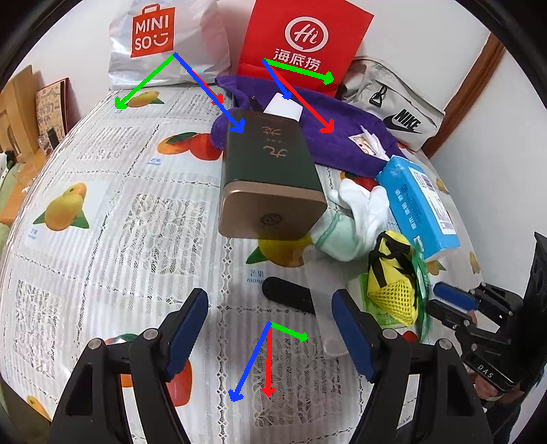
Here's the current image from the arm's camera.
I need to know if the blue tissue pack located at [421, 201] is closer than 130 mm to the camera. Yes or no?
No

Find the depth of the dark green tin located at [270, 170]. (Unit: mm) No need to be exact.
150 mm

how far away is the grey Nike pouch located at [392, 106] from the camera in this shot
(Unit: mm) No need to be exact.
370 mm

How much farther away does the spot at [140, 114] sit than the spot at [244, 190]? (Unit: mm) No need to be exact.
99 mm

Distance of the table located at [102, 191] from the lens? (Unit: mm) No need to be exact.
164 mm

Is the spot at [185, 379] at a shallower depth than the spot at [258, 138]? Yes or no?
Yes

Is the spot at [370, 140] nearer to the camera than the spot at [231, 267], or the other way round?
The spot at [231, 267]

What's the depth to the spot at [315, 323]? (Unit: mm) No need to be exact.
167 mm

